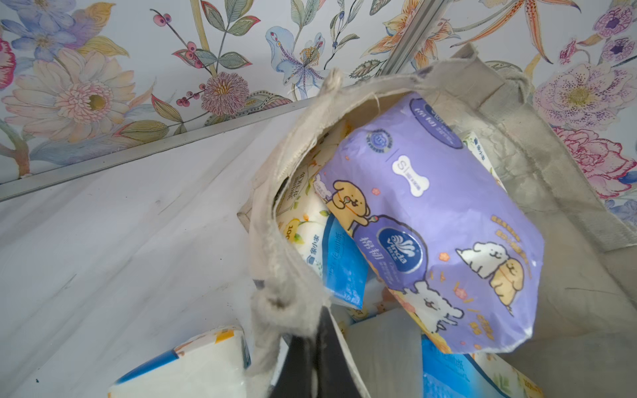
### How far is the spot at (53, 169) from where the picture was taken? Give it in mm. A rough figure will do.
315 millimeters

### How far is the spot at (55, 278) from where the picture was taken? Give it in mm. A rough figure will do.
263 millimeters

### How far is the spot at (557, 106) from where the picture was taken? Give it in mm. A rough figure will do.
419 millimeters

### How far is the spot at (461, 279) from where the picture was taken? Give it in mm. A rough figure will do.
115 millimeters

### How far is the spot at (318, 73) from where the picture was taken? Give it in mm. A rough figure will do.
503 millimeters

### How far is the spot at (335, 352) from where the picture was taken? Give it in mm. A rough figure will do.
69 millimeters

